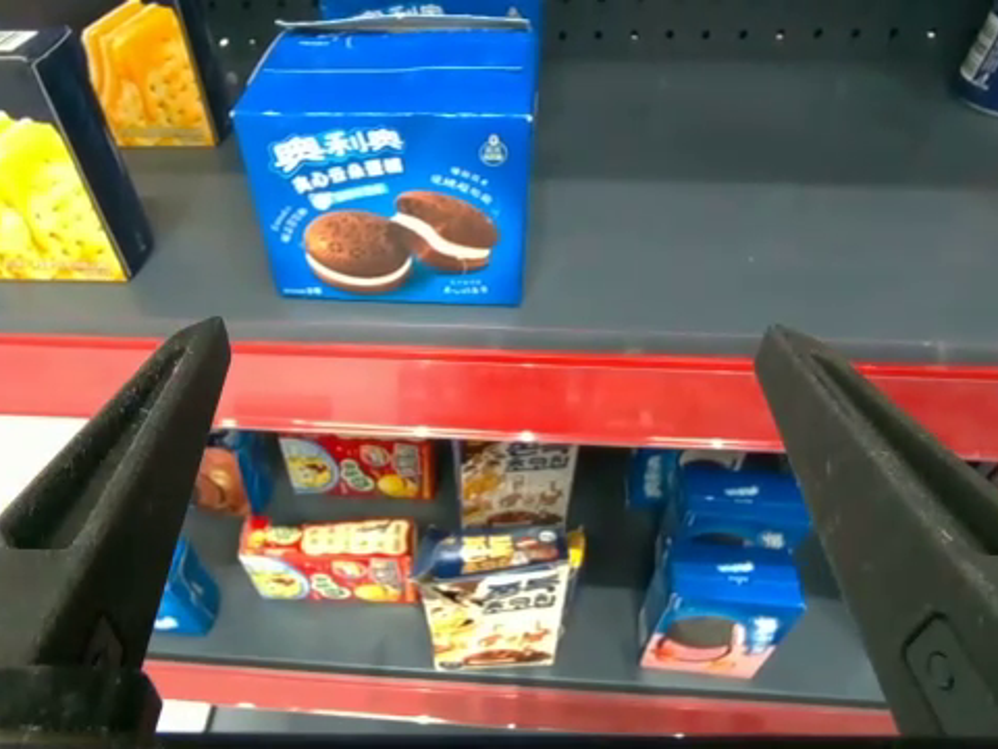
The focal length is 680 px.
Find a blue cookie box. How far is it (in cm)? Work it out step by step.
Pixel: (400, 100)
Endpoints: (244, 155), (529, 166)
Size in pixels = sqrt((529 - 244)**2 + (166 - 155)**2) = 285 px
True size ~ 9.7 cm
Distance = focal length * true size / size in pixels = 680 * 9.7 / 285 = 23.1 cm
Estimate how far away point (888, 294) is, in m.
0.284
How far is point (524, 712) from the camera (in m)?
0.573
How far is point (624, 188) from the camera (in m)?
0.343
